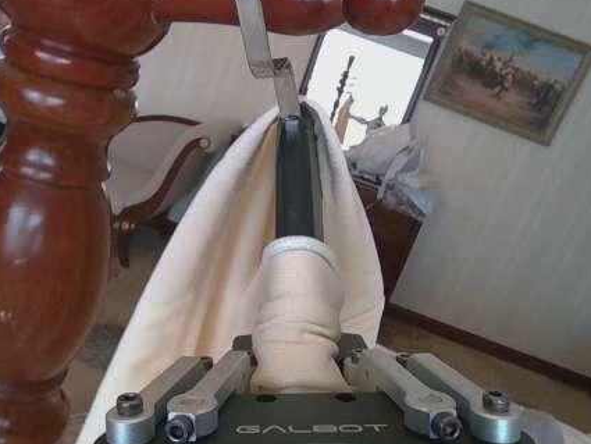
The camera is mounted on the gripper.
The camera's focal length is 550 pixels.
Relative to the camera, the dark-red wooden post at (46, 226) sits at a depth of 0.27 m.
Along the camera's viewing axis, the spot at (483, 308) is 3.62 m out.
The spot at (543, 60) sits 3.21 m from the camera.
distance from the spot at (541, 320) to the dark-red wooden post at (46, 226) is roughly 3.79 m
